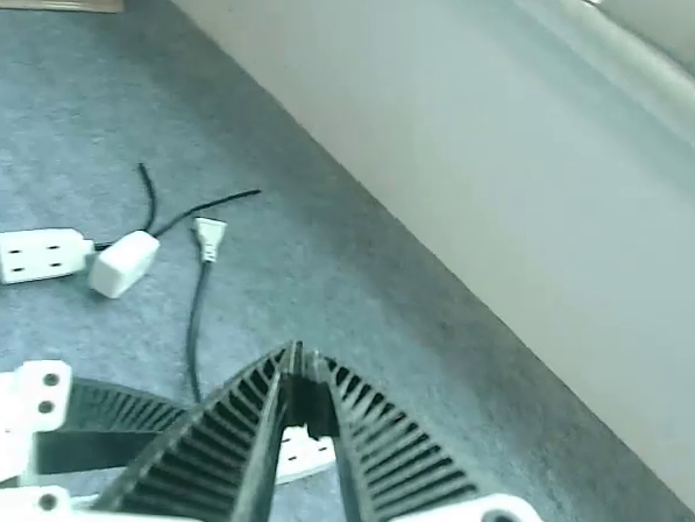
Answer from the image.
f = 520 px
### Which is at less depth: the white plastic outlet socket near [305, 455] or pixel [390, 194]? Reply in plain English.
The white plastic outlet socket near [305, 455].

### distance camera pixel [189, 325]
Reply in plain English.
It's 37.4 cm away.

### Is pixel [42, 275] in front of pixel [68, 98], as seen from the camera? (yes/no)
yes

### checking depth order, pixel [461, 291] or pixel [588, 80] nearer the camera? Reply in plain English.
Pixel [588, 80] is closest.

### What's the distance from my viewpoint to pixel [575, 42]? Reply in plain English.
Its depth is about 36.8 cm.

